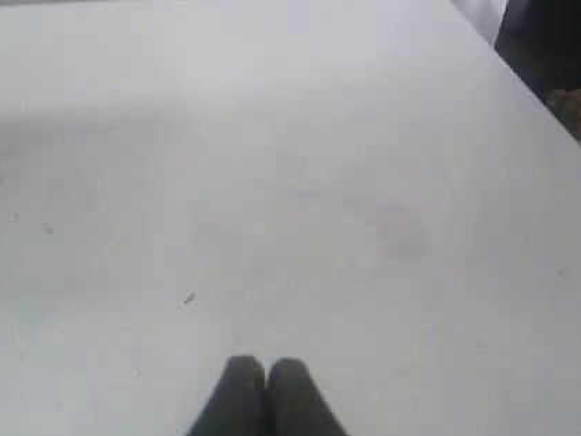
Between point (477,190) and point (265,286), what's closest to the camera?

Point (265,286).

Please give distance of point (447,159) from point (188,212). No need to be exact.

176mm.

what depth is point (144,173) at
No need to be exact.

446mm.

